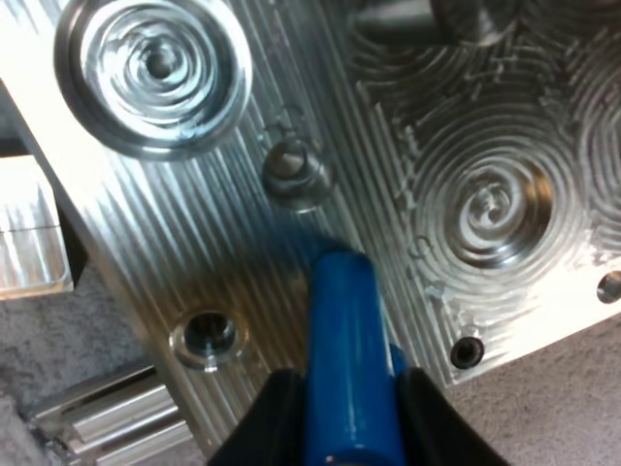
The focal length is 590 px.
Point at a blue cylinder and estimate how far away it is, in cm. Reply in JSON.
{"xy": [352, 421], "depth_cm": 8.9}
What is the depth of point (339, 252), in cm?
14.9
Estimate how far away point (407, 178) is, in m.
0.15
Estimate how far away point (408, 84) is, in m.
0.14
